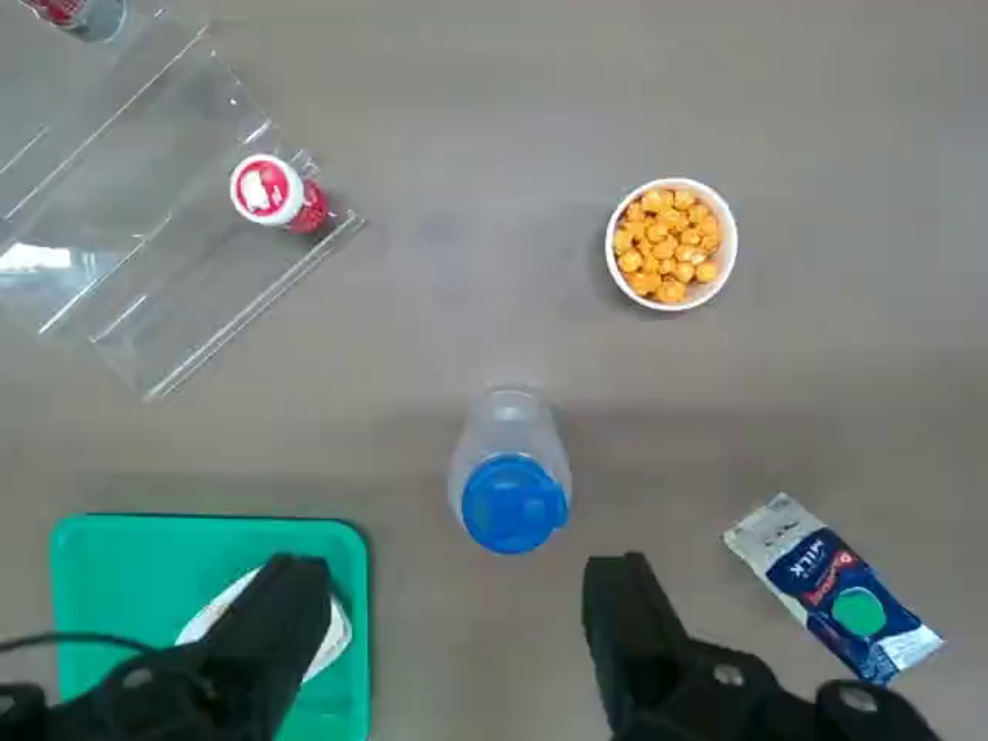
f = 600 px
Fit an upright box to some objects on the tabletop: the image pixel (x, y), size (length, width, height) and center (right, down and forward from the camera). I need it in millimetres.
1. blue snack packet: [817, 576], [74, 73, 199], [285, 181, 530] mm

